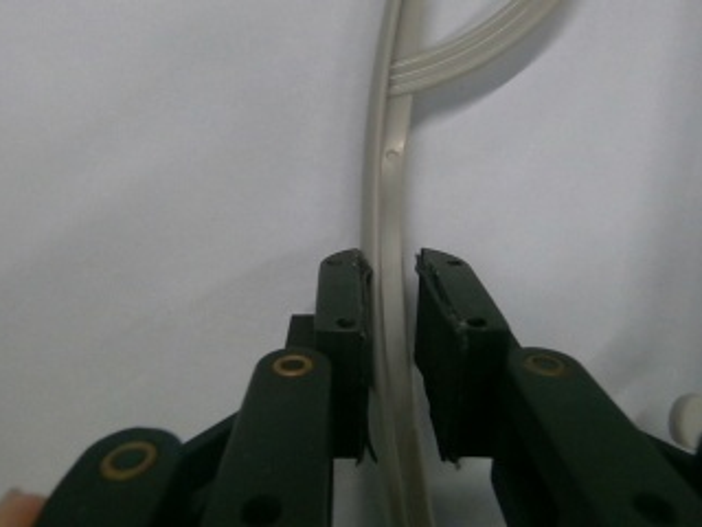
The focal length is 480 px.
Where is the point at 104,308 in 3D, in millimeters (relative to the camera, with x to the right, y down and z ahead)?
(-57, 10, 109)

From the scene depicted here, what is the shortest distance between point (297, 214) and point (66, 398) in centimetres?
6.7

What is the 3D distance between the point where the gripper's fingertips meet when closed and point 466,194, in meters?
0.03

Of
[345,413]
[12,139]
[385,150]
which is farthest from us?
[12,139]

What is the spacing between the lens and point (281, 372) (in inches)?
2.73

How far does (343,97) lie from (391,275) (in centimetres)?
5.5

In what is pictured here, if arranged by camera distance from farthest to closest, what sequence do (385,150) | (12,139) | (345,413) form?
(12,139), (385,150), (345,413)

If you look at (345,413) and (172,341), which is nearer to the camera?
(345,413)

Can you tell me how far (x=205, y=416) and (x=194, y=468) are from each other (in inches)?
1.69

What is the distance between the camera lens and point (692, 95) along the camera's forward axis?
125 millimetres

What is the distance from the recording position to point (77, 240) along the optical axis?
113mm

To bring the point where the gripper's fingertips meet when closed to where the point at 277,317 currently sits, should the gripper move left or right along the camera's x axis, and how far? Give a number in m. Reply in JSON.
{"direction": "left", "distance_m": 0.024}

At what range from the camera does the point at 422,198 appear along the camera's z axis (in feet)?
0.33

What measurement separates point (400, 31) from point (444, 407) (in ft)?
0.27

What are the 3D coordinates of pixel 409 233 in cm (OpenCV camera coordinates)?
(1.2, -0.6, 9.6)

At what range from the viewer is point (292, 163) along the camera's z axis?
118mm

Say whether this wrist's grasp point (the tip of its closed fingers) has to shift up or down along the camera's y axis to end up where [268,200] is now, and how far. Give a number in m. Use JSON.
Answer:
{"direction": "up", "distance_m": 0.023}

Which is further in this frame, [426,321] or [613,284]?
[613,284]

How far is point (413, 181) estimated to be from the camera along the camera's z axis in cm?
10.4

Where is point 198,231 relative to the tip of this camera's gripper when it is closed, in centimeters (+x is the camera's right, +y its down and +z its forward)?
(-4.4, -1.5, 0.0)

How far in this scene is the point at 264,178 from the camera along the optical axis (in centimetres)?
11.7

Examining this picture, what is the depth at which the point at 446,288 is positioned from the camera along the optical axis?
0.267 feet

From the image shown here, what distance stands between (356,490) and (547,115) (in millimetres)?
100

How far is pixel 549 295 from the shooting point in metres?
0.11

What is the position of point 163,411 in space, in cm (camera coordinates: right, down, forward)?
(-4.1, 3.3, 10.4)
